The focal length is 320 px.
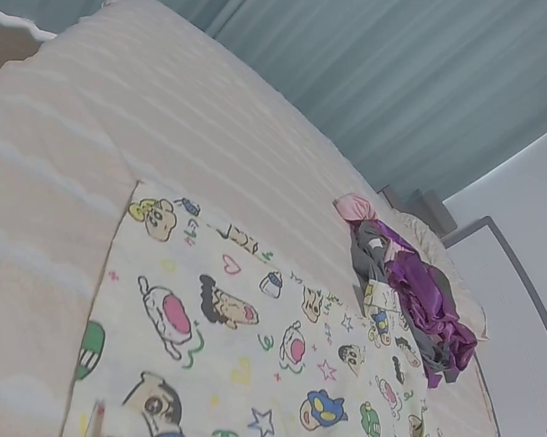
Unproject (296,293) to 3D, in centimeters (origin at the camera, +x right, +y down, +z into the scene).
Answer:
(2.6, 7.8, 34.6)

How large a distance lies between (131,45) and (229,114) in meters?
0.210

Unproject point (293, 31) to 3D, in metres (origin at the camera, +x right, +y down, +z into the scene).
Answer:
(0.128, -0.831, 1.433)

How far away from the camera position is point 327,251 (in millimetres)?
530

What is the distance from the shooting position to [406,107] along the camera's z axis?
1763 mm

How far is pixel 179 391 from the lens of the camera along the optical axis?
15.9cm

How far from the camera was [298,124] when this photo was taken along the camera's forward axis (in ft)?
3.547

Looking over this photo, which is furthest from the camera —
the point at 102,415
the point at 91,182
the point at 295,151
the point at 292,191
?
the point at 295,151

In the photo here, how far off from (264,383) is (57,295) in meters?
0.163

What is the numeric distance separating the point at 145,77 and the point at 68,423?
466mm

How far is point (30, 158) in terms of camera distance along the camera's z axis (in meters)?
0.193

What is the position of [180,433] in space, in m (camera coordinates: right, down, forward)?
(-0.043, 0.109, 0.134)

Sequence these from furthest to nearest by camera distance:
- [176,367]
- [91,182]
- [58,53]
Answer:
[58,53]
[91,182]
[176,367]

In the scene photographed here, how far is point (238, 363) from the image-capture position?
0.216 m

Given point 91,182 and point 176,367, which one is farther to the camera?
point 91,182

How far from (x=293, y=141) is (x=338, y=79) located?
0.951 meters

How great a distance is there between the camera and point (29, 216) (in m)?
0.163

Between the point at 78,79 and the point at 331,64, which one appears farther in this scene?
the point at 331,64

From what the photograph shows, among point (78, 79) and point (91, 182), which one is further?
point (78, 79)

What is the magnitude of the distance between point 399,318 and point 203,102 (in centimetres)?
50.5

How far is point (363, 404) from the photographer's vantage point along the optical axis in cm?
33.7

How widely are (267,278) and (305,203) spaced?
0.956 feet

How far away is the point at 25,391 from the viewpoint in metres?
0.098
